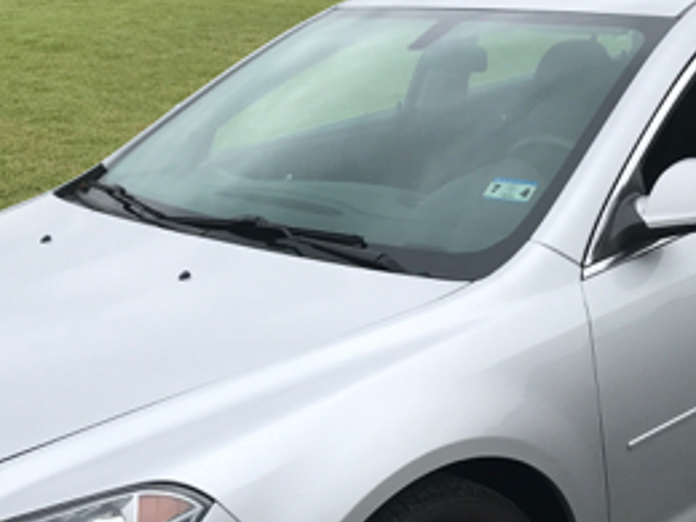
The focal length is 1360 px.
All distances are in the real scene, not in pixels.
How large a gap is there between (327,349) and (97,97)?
37.9 feet

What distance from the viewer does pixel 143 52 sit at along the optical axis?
17.0 m

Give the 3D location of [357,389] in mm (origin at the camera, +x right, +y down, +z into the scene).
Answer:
(18, 233, 2450)

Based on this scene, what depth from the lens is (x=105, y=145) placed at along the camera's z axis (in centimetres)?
1102

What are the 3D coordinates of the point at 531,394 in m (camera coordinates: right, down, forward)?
(0.36, 0.26, 2.64)

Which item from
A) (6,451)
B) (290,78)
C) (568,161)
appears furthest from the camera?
(290,78)

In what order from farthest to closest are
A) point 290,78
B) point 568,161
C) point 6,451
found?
point 290,78 → point 568,161 → point 6,451

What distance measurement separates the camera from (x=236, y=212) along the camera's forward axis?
10.7 ft

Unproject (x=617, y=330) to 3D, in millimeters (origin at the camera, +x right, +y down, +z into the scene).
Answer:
(562, 145, 2800)

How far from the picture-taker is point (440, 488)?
8.24ft

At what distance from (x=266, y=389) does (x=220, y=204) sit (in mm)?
998

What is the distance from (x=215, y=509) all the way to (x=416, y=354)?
519 millimetres

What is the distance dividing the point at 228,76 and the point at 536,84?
1.14 meters

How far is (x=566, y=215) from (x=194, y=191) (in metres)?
1.06

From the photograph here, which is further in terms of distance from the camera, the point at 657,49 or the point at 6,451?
the point at 657,49

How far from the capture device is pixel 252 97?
387 centimetres

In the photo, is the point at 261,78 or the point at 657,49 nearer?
the point at 657,49

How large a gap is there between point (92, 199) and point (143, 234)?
1.51 feet

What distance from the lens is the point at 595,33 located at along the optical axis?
10.9ft

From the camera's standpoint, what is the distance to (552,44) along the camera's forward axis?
11.1ft

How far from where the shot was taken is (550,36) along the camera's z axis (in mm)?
3392

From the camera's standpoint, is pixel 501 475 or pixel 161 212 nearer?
pixel 501 475

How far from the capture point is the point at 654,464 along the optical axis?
2.92m
